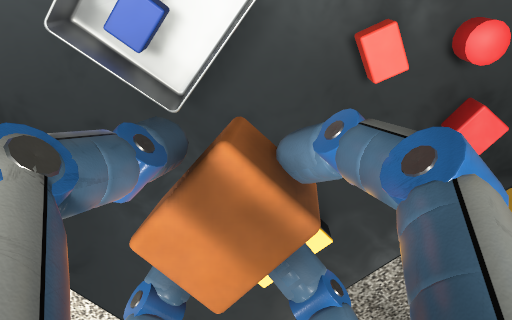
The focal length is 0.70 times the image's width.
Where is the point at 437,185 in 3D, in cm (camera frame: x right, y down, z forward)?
(3.2, 0.4, 6.3)

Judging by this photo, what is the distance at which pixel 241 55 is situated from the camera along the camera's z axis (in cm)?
38.5

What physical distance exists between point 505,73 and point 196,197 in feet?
1.397

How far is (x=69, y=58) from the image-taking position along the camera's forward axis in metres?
0.384

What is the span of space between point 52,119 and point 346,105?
13.27 inches

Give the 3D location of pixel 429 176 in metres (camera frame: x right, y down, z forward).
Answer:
(0.032, 0.003, 0.066)

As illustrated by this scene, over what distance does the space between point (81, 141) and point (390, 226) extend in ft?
1.569

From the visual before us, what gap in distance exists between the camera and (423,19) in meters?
0.370

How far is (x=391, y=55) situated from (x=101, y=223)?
16.13 inches

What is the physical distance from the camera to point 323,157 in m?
0.101

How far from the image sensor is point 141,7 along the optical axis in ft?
1.090

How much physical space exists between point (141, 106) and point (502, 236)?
0.400 m

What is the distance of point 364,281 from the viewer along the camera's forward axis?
1679 mm

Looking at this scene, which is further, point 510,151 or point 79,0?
point 510,151

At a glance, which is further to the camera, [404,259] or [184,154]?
[184,154]

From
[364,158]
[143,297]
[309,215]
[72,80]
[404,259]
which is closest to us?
[404,259]

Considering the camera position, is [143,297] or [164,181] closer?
[143,297]

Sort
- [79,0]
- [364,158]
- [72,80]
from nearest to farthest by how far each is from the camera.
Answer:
[364,158] → [79,0] → [72,80]

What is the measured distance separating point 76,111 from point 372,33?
330 mm

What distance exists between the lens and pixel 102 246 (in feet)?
1.647

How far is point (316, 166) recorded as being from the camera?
107 mm

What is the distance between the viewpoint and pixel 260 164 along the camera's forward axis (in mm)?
106

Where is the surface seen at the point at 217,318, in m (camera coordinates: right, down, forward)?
(-0.061, 0.251, 0.572)
